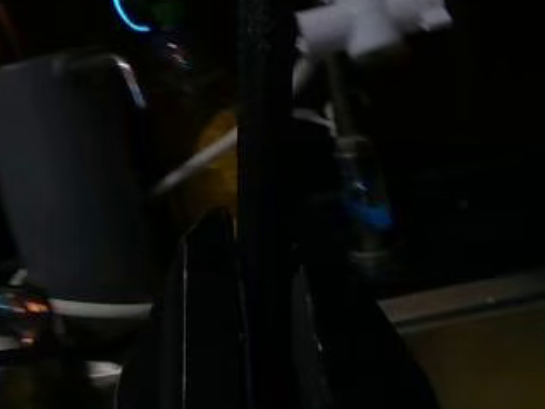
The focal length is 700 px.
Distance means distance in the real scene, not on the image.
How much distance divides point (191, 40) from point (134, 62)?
5.9cm

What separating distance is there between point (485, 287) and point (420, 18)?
261 mm

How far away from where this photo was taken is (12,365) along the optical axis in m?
0.373

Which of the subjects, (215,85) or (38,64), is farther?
(215,85)

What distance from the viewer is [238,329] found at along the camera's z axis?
76 millimetres

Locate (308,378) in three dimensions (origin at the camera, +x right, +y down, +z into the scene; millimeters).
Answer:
(3, 18, 75)

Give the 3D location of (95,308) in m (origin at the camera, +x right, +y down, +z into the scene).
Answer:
(-0.139, 0.080, 0.530)

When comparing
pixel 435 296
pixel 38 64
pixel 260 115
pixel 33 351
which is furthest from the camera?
pixel 435 296

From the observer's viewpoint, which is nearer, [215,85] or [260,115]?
[260,115]

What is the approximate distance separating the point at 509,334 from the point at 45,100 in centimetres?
39.8

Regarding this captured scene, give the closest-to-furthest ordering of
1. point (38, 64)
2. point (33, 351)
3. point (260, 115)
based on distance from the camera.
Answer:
point (260, 115) → point (33, 351) → point (38, 64)

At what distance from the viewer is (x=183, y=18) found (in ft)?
1.869

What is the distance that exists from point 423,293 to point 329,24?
0.266 m

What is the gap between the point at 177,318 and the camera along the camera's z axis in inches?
3.01

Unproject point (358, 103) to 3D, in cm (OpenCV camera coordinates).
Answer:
(7.1, -8.7, 58.9)

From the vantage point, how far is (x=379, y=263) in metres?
0.608

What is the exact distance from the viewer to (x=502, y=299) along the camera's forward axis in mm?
566

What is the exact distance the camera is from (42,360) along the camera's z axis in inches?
15.24

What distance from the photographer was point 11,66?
504mm

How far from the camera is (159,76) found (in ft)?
1.915

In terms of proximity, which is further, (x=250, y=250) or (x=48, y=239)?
(x=48, y=239)

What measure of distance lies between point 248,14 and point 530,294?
533 mm

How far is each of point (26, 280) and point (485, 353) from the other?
374 millimetres
